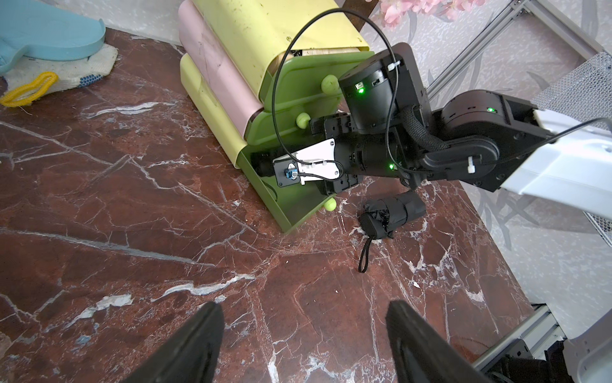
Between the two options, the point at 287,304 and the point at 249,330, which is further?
the point at 287,304

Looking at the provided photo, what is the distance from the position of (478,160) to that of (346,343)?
301 millimetres

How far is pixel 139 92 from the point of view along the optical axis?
376 millimetres

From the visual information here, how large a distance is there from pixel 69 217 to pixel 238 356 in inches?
10.32

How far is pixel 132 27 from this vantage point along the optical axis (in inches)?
17.76

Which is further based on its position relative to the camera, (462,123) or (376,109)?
(376,109)

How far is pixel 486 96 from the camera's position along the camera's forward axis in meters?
0.197

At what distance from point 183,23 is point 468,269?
748 mm

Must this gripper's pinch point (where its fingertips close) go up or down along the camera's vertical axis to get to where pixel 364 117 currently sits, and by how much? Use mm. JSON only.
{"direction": "up", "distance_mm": 120}

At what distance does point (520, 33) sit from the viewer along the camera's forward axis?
0.634 metres

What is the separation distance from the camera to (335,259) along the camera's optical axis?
0.390 meters

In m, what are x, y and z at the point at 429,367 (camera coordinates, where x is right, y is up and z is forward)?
(0.038, -0.050, 0.064)

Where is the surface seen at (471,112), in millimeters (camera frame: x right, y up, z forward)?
(145, 63, 185)

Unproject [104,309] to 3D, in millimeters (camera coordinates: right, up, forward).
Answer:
(-224, -125, 239)

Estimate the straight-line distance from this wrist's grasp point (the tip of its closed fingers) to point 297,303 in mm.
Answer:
258

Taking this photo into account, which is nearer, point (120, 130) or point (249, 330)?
point (249, 330)

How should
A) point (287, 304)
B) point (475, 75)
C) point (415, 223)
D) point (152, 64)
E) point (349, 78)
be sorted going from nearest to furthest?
point (349, 78)
point (287, 304)
point (152, 64)
point (415, 223)
point (475, 75)

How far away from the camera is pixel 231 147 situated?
344mm

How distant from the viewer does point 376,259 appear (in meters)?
0.430

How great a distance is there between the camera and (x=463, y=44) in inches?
28.38

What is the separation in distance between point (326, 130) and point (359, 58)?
0.334ft

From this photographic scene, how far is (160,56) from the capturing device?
1.419 feet

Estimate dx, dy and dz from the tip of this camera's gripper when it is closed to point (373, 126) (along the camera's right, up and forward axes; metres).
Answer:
(0.071, 0.112, 0.125)

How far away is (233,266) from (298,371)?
159 mm

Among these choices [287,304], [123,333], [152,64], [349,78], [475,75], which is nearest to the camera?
[349,78]

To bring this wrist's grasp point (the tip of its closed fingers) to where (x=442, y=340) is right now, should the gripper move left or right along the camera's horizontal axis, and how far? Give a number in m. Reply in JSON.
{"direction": "right", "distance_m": 0.044}

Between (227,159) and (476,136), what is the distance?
13.95 inches
